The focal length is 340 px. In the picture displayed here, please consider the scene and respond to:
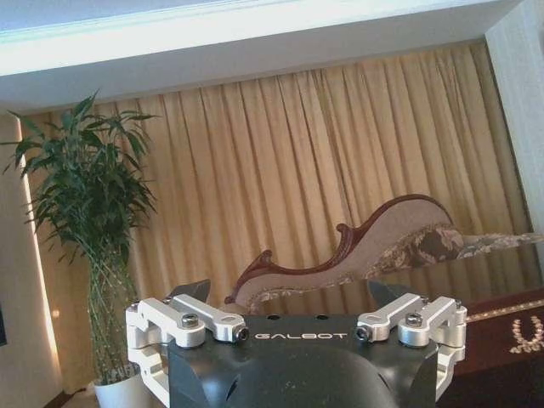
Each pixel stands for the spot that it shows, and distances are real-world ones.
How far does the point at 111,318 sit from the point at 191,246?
833mm

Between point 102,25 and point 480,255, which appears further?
point 102,25

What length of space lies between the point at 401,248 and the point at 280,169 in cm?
121.7

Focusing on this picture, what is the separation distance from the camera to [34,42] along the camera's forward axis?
1998 mm

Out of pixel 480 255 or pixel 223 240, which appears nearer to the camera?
pixel 480 255

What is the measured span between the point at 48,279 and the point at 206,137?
1.698m

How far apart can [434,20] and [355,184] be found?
1330mm

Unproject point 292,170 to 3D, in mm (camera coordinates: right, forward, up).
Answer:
(163, 2862, 322)

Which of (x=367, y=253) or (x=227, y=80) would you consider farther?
(x=227, y=80)

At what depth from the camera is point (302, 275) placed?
225.9cm

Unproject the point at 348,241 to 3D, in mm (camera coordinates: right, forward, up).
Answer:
(527, 2346, -236)

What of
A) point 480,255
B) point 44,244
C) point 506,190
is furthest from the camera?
point 506,190

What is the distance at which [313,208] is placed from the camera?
9.334 ft

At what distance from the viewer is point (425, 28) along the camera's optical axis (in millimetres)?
2440

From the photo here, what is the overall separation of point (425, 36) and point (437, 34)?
87 millimetres

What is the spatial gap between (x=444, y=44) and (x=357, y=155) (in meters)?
1.334

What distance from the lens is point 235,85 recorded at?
2.883 metres

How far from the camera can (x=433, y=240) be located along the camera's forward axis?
2074mm

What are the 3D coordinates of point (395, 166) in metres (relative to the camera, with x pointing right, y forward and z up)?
(1.078, 2.955, 0.371)

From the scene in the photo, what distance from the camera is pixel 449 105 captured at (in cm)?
301.5

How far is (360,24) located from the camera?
2206mm

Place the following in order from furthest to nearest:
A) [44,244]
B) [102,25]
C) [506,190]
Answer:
[506,190]
[44,244]
[102,25]

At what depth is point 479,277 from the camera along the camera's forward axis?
35.56 inches
